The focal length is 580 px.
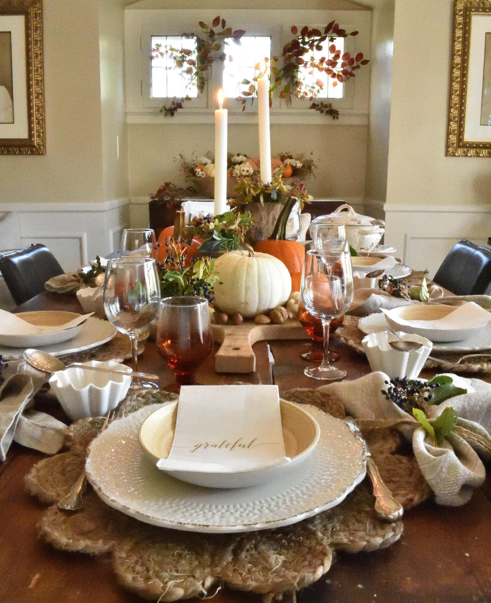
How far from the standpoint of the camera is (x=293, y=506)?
499 millimetres

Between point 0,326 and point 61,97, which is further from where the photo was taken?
point 61,97

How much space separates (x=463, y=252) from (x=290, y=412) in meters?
1.61

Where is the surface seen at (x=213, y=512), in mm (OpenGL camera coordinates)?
(-28, -181, -496)

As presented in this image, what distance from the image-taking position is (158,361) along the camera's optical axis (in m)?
1.02

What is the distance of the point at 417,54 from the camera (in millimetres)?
3572

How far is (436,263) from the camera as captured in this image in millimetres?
3883

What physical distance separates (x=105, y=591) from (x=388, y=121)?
145 inches

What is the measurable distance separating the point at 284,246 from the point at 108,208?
2.49 metres

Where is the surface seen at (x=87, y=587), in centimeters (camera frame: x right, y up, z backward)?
(-12, -22, -45)

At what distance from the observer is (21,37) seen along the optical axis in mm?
3523

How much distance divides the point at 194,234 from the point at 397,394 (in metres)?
0.85

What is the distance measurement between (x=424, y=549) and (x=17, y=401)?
0.51 metres

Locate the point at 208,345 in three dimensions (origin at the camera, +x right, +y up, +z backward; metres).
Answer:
(-0.06, -0.07, -0.88)

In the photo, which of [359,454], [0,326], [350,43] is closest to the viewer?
[359,454]

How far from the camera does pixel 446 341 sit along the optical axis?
41.6 inches

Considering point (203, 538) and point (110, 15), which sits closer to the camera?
point (203, 538)

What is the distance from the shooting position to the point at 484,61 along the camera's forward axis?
140 inches

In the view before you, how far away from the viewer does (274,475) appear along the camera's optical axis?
517mm

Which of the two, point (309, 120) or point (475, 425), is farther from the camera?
point (309, 120)

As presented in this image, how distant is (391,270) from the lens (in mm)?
1749

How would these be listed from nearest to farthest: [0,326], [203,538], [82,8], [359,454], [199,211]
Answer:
1. [203,538]
2. [359,454]
3. [0,326]
4. [199,211]
5. [82,8]

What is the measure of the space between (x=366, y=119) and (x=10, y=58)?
7.94ft
